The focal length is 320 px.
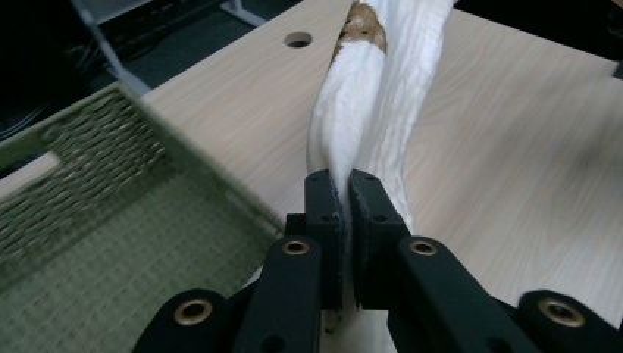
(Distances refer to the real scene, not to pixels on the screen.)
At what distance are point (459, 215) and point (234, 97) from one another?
1.104ft

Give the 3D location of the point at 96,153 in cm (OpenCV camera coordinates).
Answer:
(-22.4, -2.4, 32.9)

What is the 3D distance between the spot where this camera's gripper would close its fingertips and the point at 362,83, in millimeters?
43

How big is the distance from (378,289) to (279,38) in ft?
1.777

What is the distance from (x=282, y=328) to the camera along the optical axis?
5.1cm

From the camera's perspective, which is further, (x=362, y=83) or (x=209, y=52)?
(x=209, y=52)

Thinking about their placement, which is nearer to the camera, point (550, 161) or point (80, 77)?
point (550, 161)

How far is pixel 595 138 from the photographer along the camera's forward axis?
1.288 feet

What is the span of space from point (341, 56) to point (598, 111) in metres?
0.472

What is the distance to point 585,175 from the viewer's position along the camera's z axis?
1.187 ft

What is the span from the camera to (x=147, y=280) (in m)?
0.310

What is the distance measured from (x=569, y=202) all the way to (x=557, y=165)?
2.01 inches

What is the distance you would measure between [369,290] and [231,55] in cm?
52.4

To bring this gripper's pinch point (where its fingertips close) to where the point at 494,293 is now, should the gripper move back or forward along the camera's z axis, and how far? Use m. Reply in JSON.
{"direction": "forward", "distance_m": 0.180}

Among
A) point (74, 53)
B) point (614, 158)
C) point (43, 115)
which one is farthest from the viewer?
point (74, 53)

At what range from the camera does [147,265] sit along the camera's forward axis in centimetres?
31.9

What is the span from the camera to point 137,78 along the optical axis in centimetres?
156.8

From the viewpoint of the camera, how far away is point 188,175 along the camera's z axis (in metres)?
0.377

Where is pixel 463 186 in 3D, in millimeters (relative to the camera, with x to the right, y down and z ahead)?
(172, 11, 361)

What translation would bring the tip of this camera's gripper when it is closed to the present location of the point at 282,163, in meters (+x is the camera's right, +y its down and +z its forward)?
(-0.045, -0.023, 0.277)

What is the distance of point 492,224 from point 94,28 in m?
1.716

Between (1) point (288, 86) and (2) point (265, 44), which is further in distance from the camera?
(2) point (265, 44)

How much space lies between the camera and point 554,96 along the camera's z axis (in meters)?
0.438

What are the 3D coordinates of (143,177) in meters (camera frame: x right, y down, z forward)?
(-0.202, 0.001, 0.380)

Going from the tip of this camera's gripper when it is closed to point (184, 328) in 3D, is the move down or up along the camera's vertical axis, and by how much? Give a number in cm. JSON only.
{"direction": "down", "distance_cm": 1.8}

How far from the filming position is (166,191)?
1.204ft

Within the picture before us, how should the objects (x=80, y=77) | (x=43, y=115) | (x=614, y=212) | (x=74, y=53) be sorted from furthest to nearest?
(x=74, y=53) > (x=43, y=115) > (x=80, y=77) > (x=614, y=212)
